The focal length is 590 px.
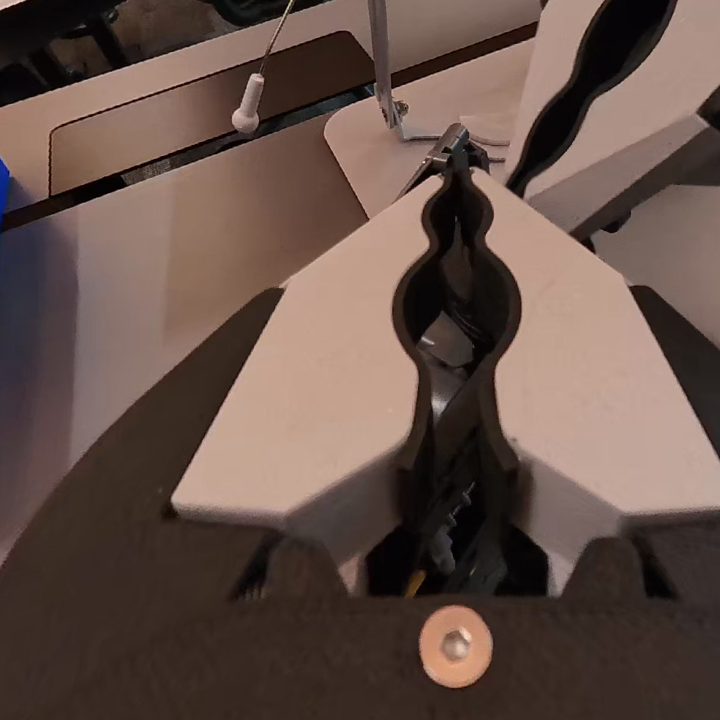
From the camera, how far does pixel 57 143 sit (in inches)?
18.73

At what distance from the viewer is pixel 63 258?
399 mm

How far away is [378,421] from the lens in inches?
3.03

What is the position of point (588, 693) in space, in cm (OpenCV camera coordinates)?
(1.9, 2.5, 5.1)

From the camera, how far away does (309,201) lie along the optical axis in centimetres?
37.6

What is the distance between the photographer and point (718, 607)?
0.056 m

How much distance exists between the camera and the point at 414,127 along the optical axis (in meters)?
0.381

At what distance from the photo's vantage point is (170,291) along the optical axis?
36.2 cm

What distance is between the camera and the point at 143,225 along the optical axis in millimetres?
399

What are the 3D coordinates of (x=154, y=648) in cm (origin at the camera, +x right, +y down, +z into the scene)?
(-1.6, 2.3, 5.9)

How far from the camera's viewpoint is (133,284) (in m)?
0.372
